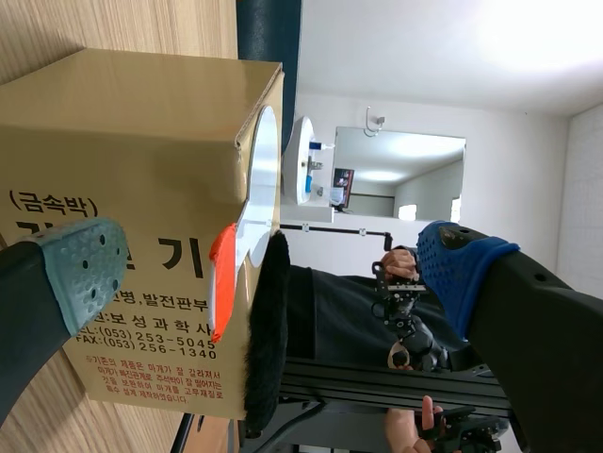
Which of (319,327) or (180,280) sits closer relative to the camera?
(180,280)

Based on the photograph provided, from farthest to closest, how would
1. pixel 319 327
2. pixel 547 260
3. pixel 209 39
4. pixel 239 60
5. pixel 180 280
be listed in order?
pixel 547 260
pixel 319 327
pixel 209 39
pixel 239 60
pixel 180 280

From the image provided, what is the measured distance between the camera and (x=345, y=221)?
277.8cm

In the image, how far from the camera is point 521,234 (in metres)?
2.604

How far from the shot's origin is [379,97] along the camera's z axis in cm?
263.1

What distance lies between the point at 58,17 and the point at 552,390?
23.2cm

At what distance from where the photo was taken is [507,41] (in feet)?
5.888

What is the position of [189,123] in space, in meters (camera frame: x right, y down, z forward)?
(-0.039, -0.034, 0.123)

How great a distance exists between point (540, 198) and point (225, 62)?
115.89 inches

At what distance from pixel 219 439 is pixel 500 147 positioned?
105.45 inches

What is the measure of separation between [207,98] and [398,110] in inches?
107.12

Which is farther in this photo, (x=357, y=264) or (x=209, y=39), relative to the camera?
(x=357, y=264)

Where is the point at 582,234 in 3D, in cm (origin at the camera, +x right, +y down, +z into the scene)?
(178.1, 6.5, 235.1)

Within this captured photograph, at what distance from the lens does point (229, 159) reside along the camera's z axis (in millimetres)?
118

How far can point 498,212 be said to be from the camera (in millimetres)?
2617

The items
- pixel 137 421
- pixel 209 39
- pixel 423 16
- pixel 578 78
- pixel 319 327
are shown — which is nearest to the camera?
pixel 137 421

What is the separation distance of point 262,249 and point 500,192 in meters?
2.824

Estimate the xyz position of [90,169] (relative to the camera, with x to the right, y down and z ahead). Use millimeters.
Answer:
(-74, -19, 125)

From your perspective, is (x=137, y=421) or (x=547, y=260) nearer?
(x=137, y=421)

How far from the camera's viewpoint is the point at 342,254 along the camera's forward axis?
2.584 metres

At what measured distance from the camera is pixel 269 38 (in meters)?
0.529

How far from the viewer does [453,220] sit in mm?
2692

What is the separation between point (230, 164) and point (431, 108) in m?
2.802
